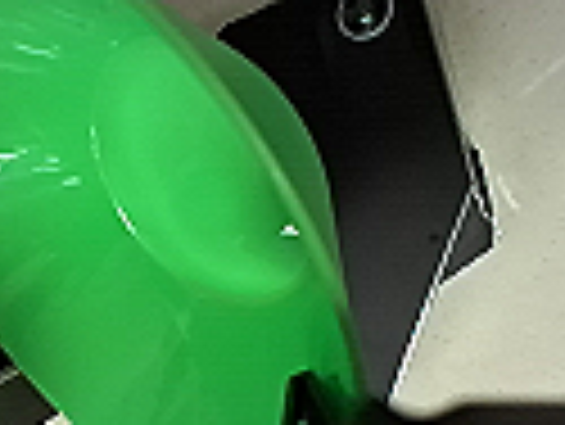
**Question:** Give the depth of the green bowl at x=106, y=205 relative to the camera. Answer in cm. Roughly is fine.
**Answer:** 20 cm

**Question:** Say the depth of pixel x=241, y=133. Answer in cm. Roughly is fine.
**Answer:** 10 cm

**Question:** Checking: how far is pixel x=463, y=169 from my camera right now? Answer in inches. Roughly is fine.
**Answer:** 16 in

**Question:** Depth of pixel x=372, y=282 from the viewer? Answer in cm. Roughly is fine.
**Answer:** 45 cm

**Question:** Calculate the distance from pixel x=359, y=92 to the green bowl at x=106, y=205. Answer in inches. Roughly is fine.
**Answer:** 13 in

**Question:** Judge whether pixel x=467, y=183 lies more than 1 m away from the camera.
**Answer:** No

